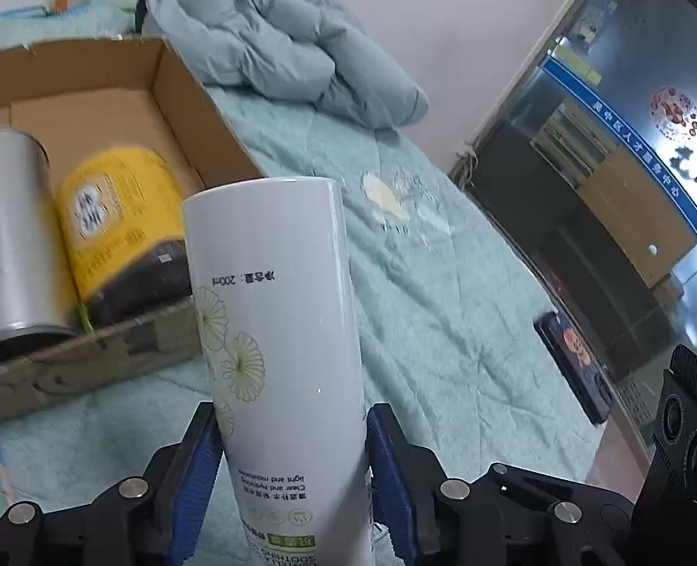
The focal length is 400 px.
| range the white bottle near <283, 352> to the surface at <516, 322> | 43.4 cm |
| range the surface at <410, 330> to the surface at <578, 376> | 28.1 cm |
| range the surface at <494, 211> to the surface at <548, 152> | 55.0 cm |
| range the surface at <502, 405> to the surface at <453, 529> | 32.2 cm |
